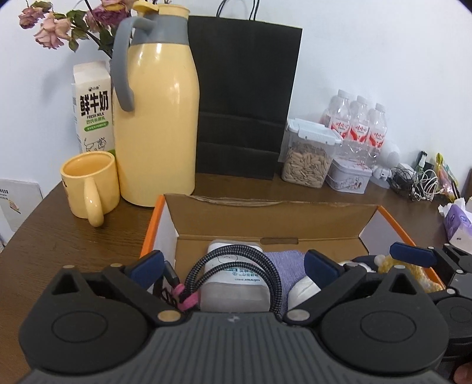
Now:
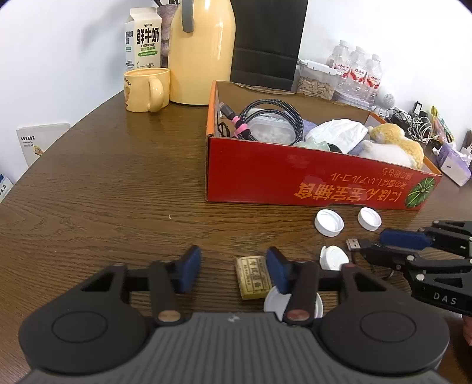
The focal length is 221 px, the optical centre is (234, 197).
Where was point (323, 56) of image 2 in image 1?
[318, 110]
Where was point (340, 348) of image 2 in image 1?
on the gripper
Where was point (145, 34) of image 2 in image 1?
[90, 101]
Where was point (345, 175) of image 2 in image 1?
out of view
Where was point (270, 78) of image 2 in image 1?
[250, 152]
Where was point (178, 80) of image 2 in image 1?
[125, 174]
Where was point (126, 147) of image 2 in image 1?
hidden
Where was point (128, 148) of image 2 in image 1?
hidden
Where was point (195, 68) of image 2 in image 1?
[143, 160]
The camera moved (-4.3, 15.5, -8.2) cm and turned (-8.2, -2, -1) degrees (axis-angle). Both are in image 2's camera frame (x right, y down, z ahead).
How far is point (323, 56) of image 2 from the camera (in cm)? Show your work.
In image 1: (318, 110)
Lens distortion: too large to triangulate
Depth ≈ 55.2 cm
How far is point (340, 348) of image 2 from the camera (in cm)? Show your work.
In image 1: it moves with the camera, so can't triangulate
Depth ≈ 4.2 cm
